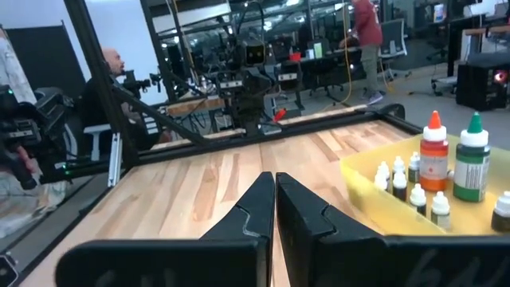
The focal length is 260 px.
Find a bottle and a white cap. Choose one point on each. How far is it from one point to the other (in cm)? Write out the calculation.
Bottle: pixel (473, 148), depth ≈ 32.9 cm
White cap: pixel (502, 208), depth ≈ 28.8 cm
Gap in the image plane ≈ 6.6 cm
Depth gap = 32.9 - 28.8 = 4.1 cm
Straight-line distance = √(gap in the image plane² + depth gap²) = √(6.6² + 4.1²) = 7.8 cm
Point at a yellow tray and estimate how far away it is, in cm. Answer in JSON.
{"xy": [395, 218], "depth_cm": 29.9}
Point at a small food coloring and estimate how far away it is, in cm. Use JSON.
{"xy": [440, 214], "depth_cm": 30.9}
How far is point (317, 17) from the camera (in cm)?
417.7
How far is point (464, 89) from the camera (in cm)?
307.1
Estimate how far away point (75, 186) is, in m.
2.856
